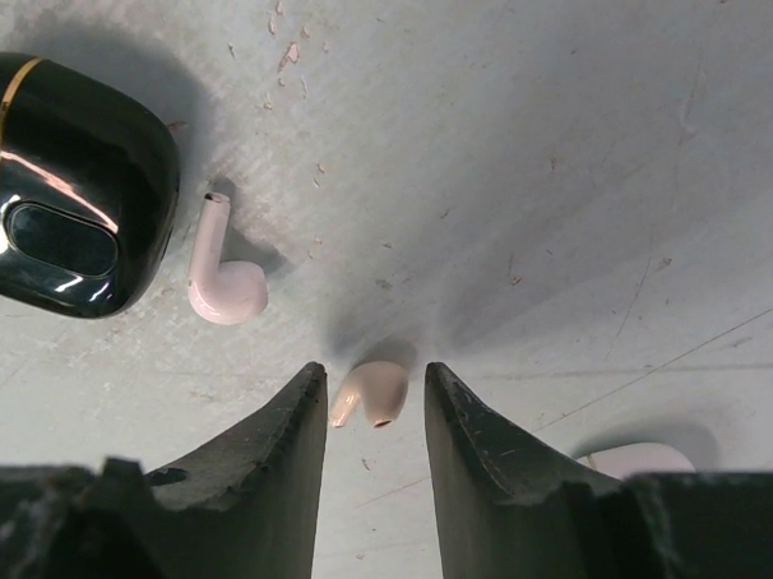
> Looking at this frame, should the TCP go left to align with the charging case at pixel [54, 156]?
Yes.
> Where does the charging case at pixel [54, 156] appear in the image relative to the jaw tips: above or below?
Above.
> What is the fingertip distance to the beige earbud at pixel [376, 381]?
0.3 centimetres.
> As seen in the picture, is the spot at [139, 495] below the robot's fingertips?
Yes.
